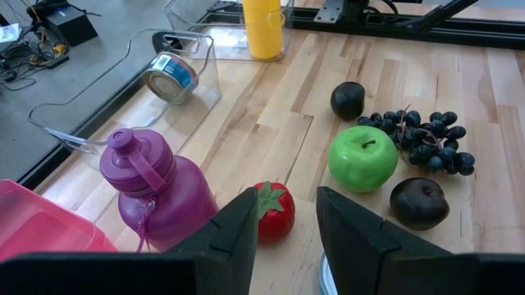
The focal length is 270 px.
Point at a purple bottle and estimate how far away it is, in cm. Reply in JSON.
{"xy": [166, 201], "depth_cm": 19.8}
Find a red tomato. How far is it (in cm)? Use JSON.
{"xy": [274, 197], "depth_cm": 28.3}
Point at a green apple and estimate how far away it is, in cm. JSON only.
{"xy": [363, 152], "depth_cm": 30.0}
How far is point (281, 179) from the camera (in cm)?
36.7
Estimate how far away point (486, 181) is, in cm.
33.4
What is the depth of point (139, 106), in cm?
50.6
